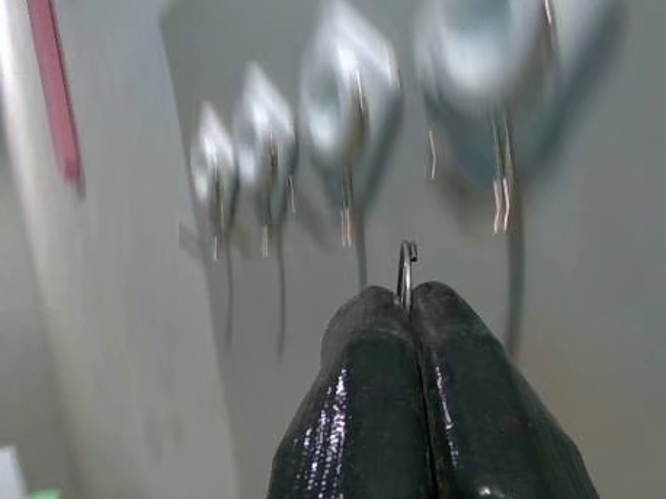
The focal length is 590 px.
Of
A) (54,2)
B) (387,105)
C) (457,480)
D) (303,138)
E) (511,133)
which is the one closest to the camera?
(457,480)

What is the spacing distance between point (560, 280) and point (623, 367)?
0.064 ft

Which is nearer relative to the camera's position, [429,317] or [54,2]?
[429,317]

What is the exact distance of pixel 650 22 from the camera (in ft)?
0.29

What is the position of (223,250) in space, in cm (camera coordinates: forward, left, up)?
(28.2, 5.2, -0.1)

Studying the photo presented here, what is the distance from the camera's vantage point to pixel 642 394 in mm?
96

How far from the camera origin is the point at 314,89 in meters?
0.17

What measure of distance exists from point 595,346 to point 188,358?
31.6 cm

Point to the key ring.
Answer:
(406,259)

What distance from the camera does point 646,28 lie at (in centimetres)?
9.0

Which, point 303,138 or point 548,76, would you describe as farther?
point 303,138

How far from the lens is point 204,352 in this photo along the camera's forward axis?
343 millimetres

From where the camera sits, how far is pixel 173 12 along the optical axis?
291 millimetres

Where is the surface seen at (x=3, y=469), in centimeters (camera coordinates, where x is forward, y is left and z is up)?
(95.3, 52.7, -35.2)

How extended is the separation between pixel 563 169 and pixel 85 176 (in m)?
0.69

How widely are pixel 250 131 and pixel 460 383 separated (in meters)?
0.16

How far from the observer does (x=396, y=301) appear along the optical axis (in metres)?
0.10

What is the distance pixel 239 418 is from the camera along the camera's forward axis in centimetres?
30.1
